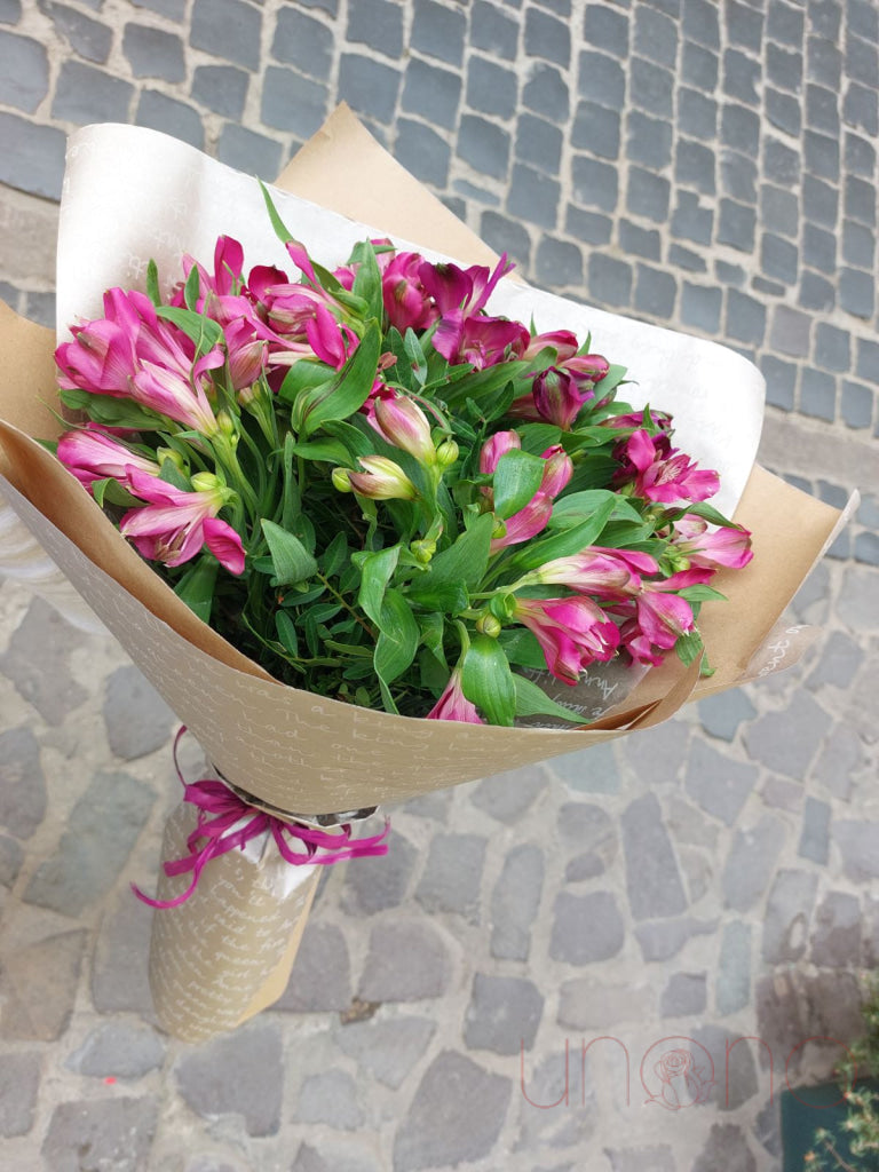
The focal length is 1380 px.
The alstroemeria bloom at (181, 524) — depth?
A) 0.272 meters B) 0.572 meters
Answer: B
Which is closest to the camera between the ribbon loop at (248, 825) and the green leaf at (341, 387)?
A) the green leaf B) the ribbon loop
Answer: A
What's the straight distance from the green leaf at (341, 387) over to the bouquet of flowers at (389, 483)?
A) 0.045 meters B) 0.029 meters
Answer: A
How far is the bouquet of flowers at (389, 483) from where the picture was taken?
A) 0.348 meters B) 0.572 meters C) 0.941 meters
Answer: B
